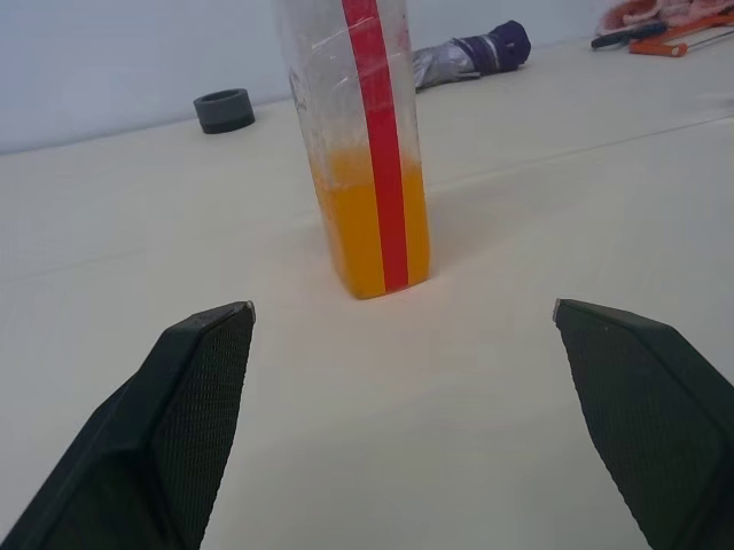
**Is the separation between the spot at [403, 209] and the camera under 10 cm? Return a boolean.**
False

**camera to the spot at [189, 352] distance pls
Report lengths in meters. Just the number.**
0.071

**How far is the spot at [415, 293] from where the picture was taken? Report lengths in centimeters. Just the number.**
21.2

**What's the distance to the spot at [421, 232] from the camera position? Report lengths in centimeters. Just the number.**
20.9

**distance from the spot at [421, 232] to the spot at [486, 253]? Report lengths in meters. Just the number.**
0.042

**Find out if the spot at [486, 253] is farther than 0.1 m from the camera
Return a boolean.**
True

